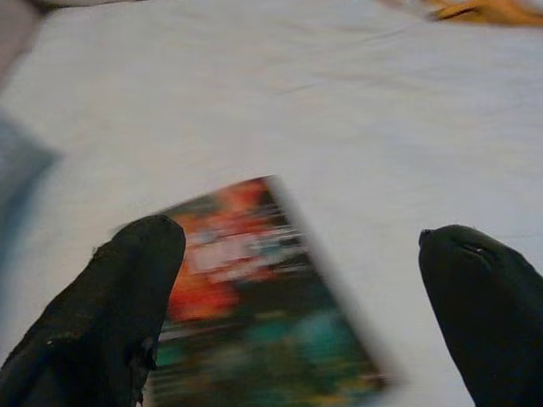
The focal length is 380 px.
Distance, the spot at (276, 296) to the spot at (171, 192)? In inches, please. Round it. Approximately 7 in.
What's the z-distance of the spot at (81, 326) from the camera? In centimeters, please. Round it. Looks like 6 cm.
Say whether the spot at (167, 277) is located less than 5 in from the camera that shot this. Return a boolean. True
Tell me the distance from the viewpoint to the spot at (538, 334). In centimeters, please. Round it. Somewhere near 6 cm.
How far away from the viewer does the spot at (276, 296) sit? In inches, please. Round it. Estimated at 11 in.
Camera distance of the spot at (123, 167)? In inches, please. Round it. Its depth is about 17 in.
